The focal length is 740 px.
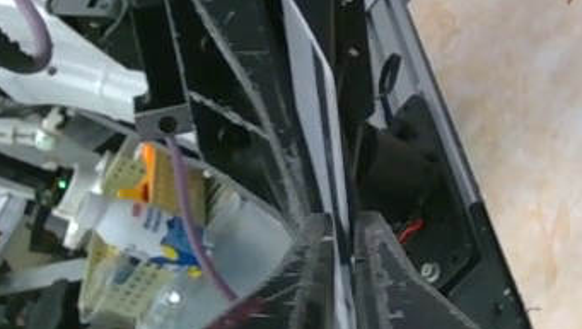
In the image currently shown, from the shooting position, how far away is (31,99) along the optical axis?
21.33 inches

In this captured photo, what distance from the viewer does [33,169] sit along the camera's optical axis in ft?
5.017

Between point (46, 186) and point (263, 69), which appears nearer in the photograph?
point (263, 69)

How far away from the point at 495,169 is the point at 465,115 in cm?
7.6

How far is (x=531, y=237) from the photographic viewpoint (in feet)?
1.465

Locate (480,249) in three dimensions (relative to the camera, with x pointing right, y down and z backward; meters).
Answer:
(0.126, 0.056, -0.482)

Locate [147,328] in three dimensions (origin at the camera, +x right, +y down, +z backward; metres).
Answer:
(-0.185, 0.214, -1.006)

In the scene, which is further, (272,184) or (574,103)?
(574,103)

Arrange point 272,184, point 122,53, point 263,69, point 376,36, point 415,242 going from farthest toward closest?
point 376,36 → point 415,242 → point 122,53 → point 272,184 → point 263,69

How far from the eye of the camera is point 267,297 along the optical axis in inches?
3.94

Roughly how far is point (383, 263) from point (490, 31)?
507 mm

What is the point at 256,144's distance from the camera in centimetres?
22.1

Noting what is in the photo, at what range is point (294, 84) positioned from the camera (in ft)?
0.614

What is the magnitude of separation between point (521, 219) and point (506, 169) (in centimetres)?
4.6

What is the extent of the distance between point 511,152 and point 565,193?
69mm

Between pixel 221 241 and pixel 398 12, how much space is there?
354 millimetres

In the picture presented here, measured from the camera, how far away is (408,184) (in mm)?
537

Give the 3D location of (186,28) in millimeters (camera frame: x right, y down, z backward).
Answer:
(-30, -40, -218)

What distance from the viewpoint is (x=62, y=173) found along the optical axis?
4.978ft

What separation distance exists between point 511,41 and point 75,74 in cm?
31.6

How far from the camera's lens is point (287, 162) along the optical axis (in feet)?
0.584

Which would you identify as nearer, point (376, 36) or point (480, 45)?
point (480, 45)

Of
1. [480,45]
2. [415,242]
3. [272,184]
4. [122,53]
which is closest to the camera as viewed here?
[272,184]
